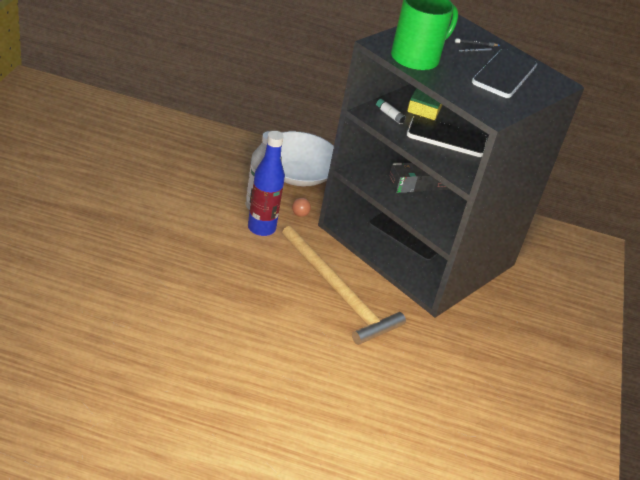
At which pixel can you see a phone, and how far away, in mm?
[447,136], 1752 mm

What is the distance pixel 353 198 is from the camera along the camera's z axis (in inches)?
78.51

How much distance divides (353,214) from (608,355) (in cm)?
59.2

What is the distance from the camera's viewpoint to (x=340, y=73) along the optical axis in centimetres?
384.5

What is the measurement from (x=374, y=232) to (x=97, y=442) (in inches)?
29.56

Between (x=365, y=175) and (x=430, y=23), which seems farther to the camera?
(x=365, y=175)

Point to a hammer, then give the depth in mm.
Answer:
(346, 293), 1802 mm

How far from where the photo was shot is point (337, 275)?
1.836 m

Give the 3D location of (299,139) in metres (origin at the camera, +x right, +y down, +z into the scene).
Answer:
(-0.047, -0.230, 2.146)

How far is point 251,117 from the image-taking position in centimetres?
350.4

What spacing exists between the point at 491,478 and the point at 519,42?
3104 millimetres

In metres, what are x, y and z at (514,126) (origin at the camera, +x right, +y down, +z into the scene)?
(0.326, -0.190, 1.573)

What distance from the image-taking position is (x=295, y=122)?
3524 millimetres

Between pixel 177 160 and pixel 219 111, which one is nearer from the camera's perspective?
pixel 177 160

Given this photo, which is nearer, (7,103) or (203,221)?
(203,221)

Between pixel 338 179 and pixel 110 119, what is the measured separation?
593mm

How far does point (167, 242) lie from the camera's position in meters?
1.866

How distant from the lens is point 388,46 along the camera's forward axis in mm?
1699

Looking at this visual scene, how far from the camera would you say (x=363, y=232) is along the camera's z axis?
1.964 meters
